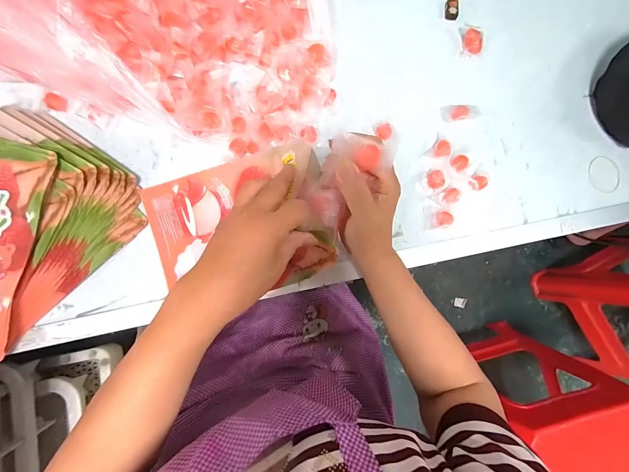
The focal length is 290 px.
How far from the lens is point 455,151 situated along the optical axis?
15.53 inches

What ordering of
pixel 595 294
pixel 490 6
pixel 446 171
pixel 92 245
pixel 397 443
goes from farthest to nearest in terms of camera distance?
pixel 595 294
pixel 490 6
pixel 446 171
pixel 92 245
pixel 397 443

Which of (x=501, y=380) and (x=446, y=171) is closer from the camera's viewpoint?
(x=446, y=171)

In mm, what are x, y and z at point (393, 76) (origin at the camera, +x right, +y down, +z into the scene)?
(111, -223, 407)

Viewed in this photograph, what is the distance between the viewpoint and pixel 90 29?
0.287 meters

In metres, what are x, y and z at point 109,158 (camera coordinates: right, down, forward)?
(-0.253, -0.096, 0.359)

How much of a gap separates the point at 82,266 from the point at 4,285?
6.6 cm

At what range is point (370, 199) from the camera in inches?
10.14

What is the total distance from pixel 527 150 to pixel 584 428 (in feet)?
1.881

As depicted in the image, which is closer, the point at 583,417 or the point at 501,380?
the point at 583,417

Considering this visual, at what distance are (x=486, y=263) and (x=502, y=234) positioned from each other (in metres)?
0.793

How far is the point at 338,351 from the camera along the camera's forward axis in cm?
39.5

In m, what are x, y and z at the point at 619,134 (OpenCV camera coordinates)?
(0.417, -0.138, 0.398)

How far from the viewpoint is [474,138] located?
15.76 inches

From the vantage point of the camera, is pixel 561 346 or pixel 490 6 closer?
pixel 490 6

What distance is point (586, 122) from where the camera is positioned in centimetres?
40.8

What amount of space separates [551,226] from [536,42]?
0.272 meters

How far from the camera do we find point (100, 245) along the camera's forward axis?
1.133ft

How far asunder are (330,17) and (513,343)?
1.015 metres

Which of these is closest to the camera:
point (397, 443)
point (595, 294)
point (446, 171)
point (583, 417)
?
point (397, 443)

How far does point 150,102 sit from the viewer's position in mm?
320

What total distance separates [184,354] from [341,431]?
0.464ft

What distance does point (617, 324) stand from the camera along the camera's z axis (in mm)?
1191
